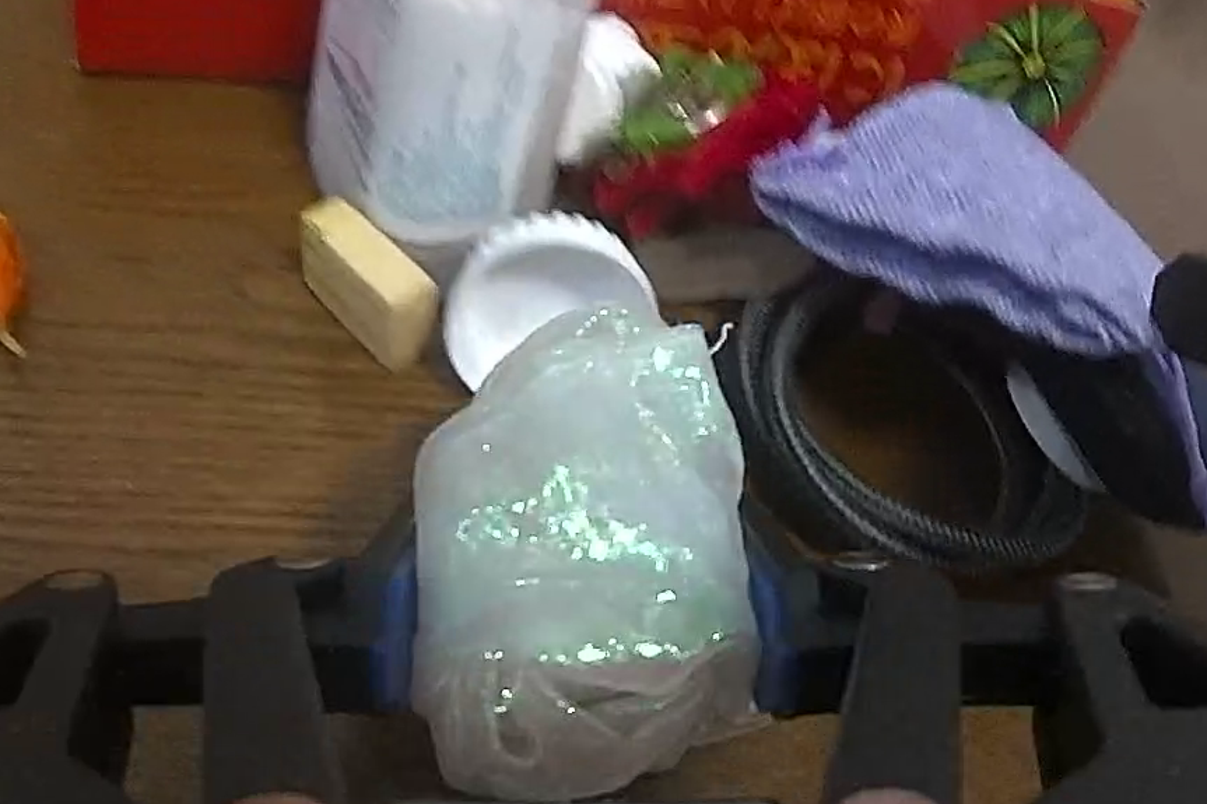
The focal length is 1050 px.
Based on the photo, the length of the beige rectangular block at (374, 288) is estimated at 38 mm.
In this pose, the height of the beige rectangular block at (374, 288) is 24 mm.
